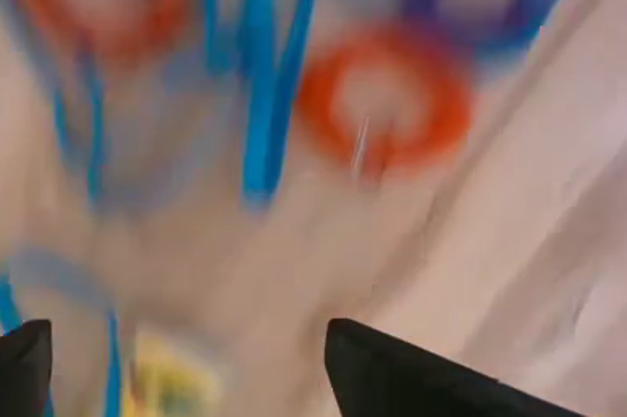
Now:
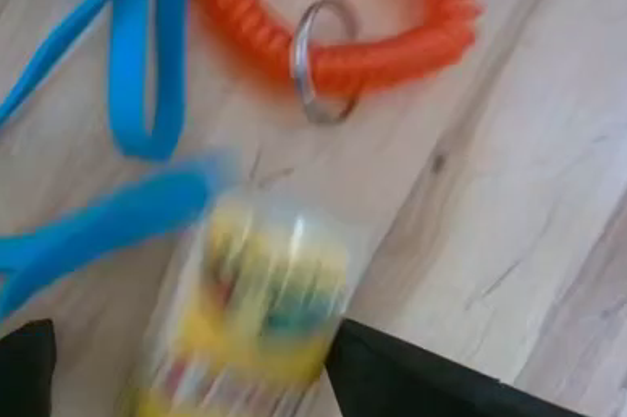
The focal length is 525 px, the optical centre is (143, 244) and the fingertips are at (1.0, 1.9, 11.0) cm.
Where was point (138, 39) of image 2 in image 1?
[262, 132]
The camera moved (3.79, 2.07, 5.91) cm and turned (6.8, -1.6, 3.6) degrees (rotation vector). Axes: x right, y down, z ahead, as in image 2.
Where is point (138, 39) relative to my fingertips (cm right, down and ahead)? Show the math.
Same point in image 1: (262, 132)
Lens distortion: small
With the camera's turn undone = (262, 132) rotated by (-6.8, 1.6, -3.6) degrees = (270, 188)
Disparity in y = 188 − 39 = 149 px
Pixels from centre = 188 − 244 = -56 px
Depth = (focal length × move down − pixels from centre × move ahead) / disparity = (525 × 2.07 − (-56) × 5.91) / 149 = (1086.75 − (-330.96)) / 149 = 1417.71 / 149 = 9.5 cm
Right of the camera = (x − centre x) × depth / focal length = (138 − 143) × 9.5 / 525 = -0.1 cm
Down from the camera = (y − centre y) × depth / focal length = (39 − 244) × 9.5 / 525 = -3.7 cm
From the fingertips = (right, down, depth) − fingertips = (-0.1, -3.7, 9.5) − (1.0, 1.9, 11.0) = (-1.1, -5.6, -1.5) cm
Would the fingertips close on that exact spot? no
